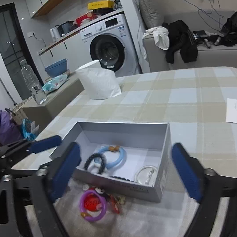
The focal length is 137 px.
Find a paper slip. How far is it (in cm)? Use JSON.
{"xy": [235, 112], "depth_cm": 22.5}
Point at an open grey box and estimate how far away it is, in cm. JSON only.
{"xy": [122, 130], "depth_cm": 22.8}
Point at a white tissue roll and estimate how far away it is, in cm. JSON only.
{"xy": [98, 83], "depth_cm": 46.0}
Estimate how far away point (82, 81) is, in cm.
47.8
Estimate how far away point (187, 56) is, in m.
1.01
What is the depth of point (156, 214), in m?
0.14
